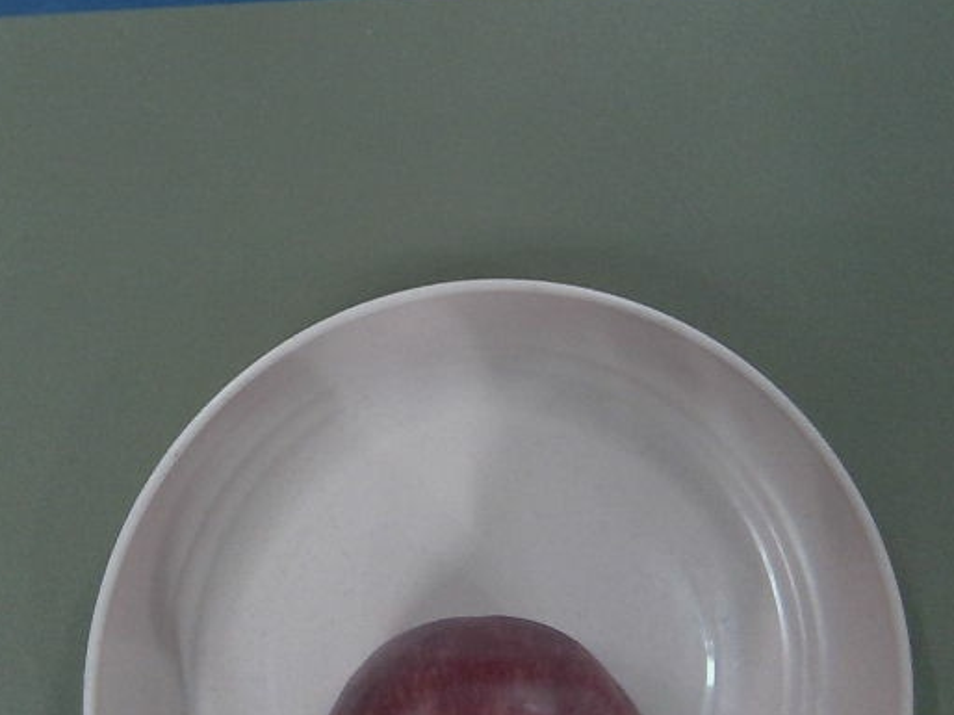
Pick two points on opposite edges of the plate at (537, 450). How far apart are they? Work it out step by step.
Physical size ≈ 18.9 cm
Edge pixels: (117, 544), (882, 544)
Size in the image = 882 - 117 = 765 px
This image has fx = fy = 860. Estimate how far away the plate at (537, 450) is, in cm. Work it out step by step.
Depth = focal length * physical size / size in the image = 860 * 18.9 / 765 = 21.2 cm
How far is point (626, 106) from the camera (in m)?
0.250
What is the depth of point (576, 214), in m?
0.247
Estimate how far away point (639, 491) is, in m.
0.235
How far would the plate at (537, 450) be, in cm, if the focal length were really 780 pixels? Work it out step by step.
Depth = focal length * physical size / size in the image = 780 * 18.9 / 765 = 19.3 cm
